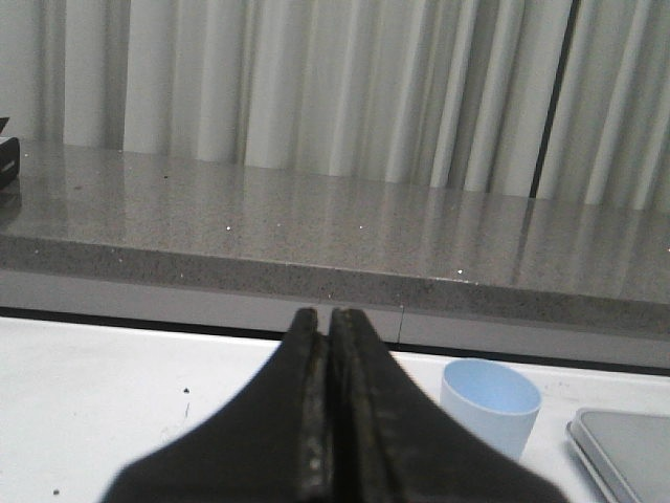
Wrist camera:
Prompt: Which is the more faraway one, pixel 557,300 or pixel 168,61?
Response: pixel 168,61

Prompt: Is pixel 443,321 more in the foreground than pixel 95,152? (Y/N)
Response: Y

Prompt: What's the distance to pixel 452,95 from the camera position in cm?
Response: 108.2 cm

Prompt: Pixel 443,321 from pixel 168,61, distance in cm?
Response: 80.6 cm

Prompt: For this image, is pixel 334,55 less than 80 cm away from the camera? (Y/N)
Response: N

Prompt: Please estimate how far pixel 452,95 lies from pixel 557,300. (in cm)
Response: 60.9 cm

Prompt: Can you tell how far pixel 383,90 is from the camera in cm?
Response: 108.8 cm

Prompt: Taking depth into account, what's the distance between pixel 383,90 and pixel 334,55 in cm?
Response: 12.5 cm

